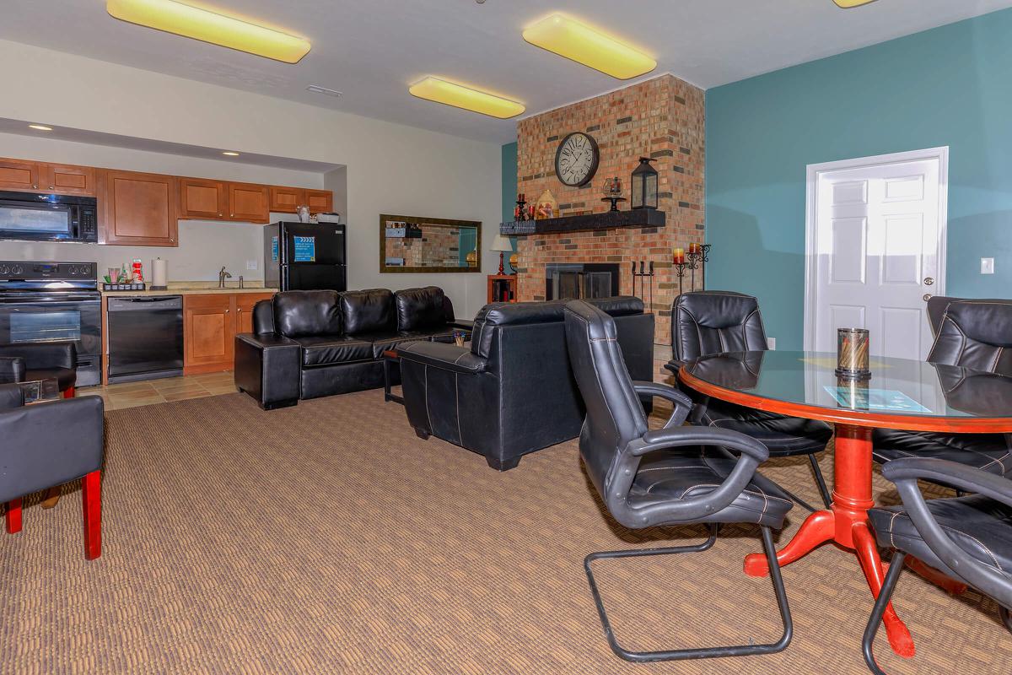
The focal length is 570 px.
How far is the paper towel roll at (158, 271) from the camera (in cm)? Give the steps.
Edge pixels: (159, 257), (159, 289)
Actual size ≈ 32.4 cm
Size in the image = 289 − 257 = 32 px
Depth = focal length × actual size / size in the image = 570 × 32.4 / 32 = 577.1 cm
